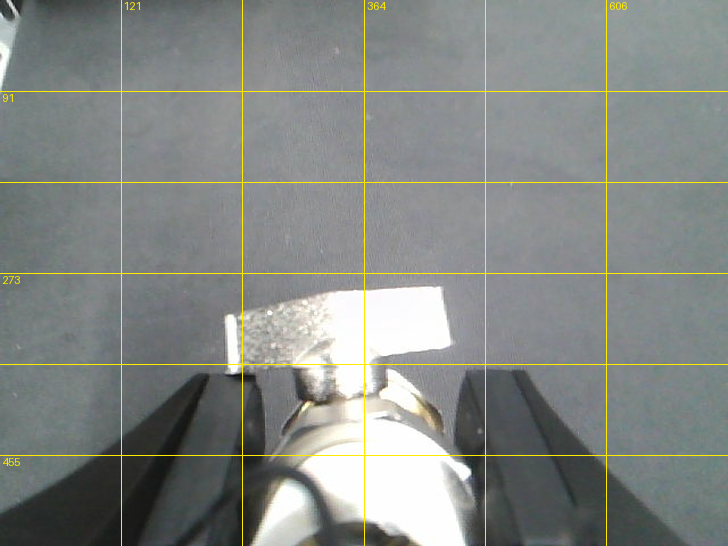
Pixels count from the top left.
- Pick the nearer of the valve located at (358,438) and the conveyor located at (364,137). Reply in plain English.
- Looking at the valve located at (358,438) and the conveyor located at (364,137), what sits nearer the lens is the valve.
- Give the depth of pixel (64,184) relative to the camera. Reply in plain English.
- By my estimate, pixel (64,184) is 59.9cm from the camera.
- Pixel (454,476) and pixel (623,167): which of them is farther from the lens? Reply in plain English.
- Ranking pixel (454,476) and pixel (623,167) by depth, the farther comes out as pixel (623,167).
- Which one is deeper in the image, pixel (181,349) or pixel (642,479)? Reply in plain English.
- Between pixel (642,479) and pixel (181,349), the one lying at greater depth is pixel (181,349).
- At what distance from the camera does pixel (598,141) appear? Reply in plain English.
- Pixel (598,141) has a depth from the camera of 59.9cm.
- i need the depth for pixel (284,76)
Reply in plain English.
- Pixel (284,76) has a depth from the camera of 67.1cm.
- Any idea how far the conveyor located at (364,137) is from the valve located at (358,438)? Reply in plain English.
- The estimated distance from the valve located at (358,438) to the conveyor located at (364,137) is 54.2cm.
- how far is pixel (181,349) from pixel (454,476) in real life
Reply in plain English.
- The actual distance between pixel (454,476) and pixel (181,349) is close to 43.2cm.
